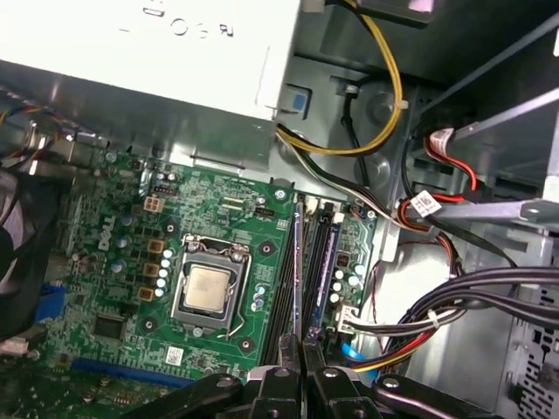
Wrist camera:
In the real scene, the point at x=371, y=305 and the point at x=181, y=147 are separated by 192mm, point to point.
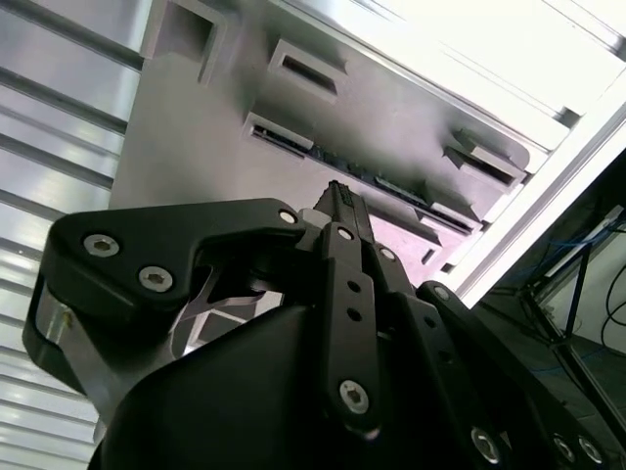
In the real scene, the point at x=58, y=147 and the point at x=322, y=227 are separated by 188mm, point to point.
